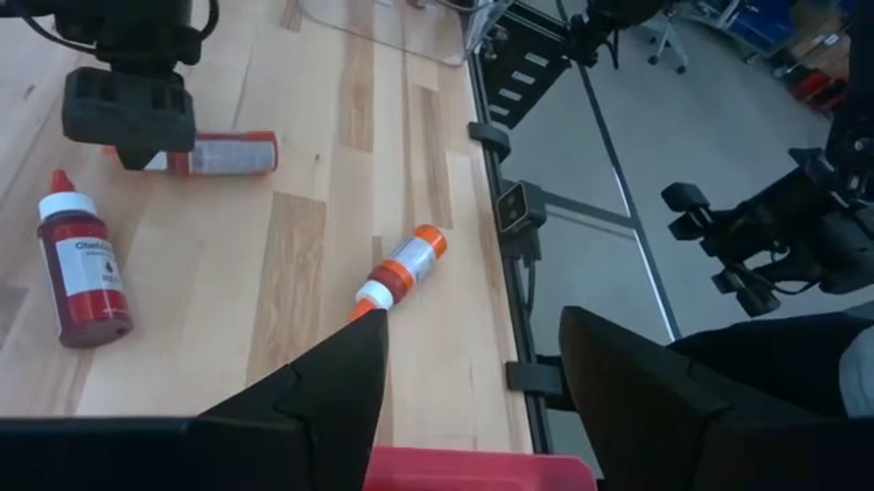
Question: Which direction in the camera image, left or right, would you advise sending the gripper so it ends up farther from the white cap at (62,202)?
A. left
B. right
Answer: B

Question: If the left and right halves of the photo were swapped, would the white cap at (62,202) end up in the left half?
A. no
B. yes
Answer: A

